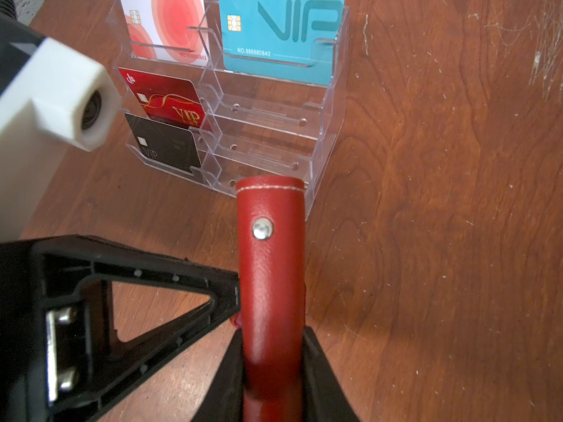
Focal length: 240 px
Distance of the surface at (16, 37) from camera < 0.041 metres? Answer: No
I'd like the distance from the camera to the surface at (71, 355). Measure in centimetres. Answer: The z-distance from the camera to the surface at (71, 355) is 8 centimetres.
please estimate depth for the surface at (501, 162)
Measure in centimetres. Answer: Relative to the camera, the surface at (501, 162) sits at a depth of 19 centimetres.
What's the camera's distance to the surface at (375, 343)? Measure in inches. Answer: The surface at (375, 343) is at a depth of 7 inches.
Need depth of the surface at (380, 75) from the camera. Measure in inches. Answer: From the lens, the surface at (380, 75) is about 9 inches away.
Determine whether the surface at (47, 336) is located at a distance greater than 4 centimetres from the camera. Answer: Yes
